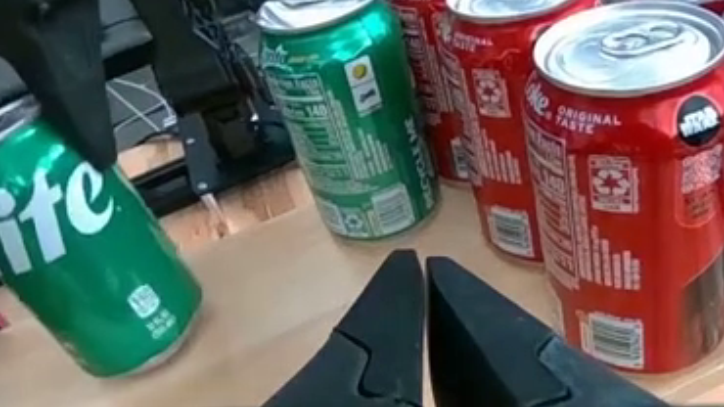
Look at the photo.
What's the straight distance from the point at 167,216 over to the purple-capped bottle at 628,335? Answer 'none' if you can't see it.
none
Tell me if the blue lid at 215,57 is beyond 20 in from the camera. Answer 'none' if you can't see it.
none
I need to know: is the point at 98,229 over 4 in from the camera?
yes
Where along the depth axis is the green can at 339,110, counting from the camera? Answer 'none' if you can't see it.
roughly 10.7 in
